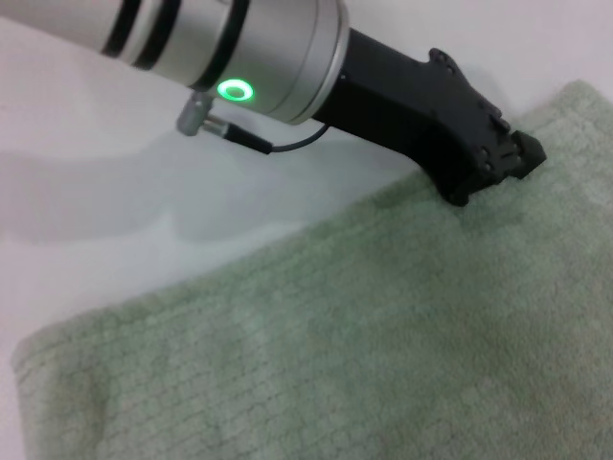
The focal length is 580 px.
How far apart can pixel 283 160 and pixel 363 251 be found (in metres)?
0.088

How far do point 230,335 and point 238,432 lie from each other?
0.048 metres

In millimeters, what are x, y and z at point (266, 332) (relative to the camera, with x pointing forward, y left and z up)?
(297, 24, -52)

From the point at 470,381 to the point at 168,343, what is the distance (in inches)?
5.96

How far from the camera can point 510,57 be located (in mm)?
388

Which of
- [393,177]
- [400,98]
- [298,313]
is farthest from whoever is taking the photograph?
[393,177]

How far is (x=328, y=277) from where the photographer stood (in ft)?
1.016

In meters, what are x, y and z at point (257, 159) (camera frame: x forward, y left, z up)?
(0.367, 0.036, 0.045)

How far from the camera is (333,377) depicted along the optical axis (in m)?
0.283

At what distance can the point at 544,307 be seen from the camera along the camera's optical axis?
0.290m

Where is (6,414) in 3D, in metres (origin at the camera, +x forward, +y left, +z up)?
(0.300, 0.157, -0.094)

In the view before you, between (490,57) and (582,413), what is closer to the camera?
(582,413)

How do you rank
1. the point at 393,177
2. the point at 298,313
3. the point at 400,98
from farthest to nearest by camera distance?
the point at 393,177 → the point at 298,313 → the point at 400,98

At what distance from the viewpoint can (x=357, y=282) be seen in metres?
0.306

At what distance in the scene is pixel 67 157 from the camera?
387mm

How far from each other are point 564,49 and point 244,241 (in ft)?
0.808

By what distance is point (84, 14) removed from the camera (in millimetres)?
197

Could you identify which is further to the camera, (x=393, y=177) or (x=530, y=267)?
(x=393, y=177)

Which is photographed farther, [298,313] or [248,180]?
[248,180]

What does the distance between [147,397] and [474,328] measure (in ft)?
0.539

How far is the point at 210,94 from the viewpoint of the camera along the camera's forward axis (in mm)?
239

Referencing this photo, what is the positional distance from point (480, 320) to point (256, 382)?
115 mm

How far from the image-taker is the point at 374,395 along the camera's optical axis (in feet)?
0.909
